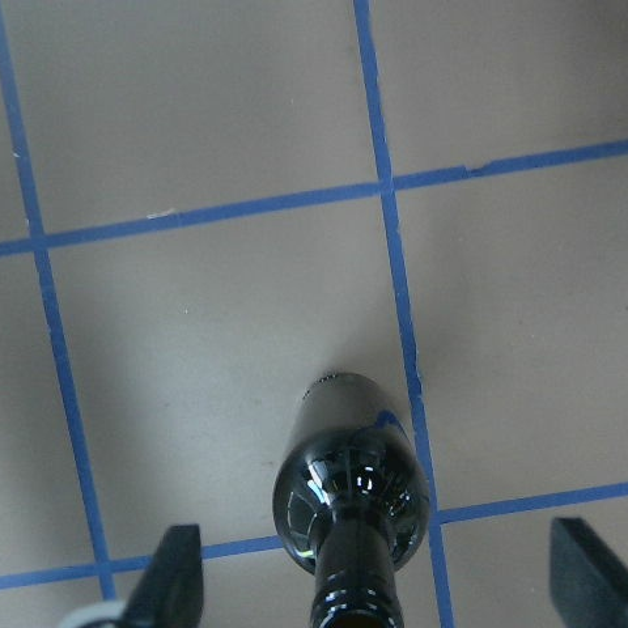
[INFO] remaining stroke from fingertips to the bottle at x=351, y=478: 93 millimetres
